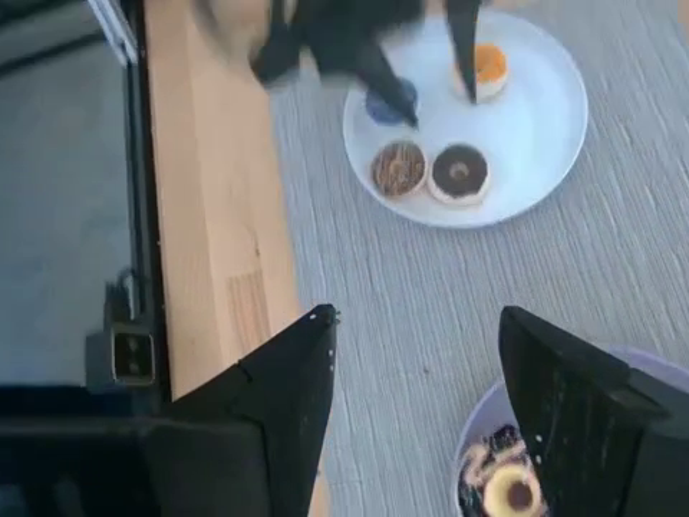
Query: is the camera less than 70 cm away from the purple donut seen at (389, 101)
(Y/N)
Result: Y
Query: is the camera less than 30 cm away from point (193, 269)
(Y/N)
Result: N
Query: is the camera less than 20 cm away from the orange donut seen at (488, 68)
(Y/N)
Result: N
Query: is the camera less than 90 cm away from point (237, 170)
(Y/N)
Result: Y
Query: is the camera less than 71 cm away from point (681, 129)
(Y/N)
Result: Y
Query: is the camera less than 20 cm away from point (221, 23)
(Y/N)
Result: N
